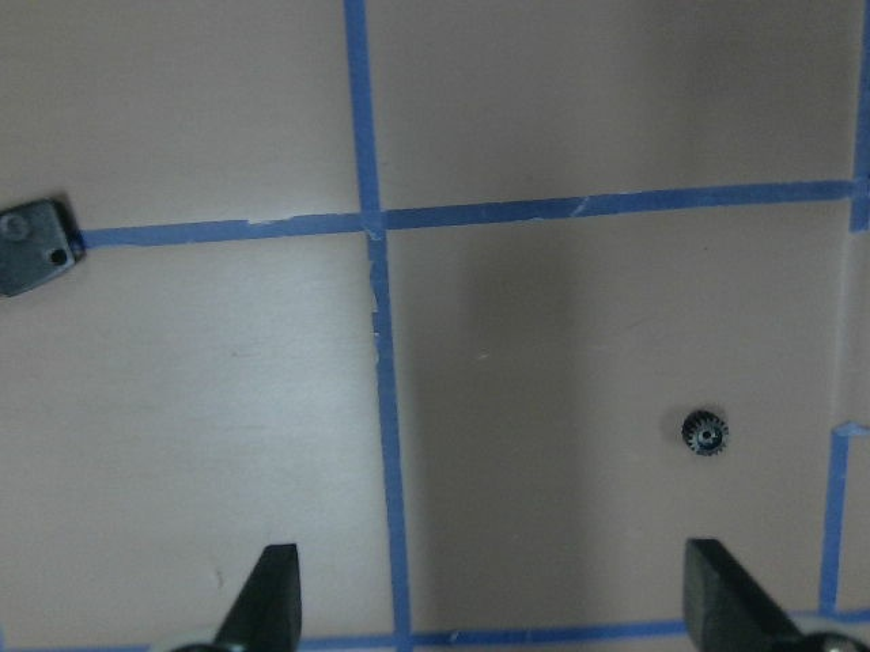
The side offset from the fingertips to the small dark toothed bearing gear works out to 5 inches to the right.
Along the tool axis, the small dark toothed bearing gear sits beyond the tool tip by 7 inches.
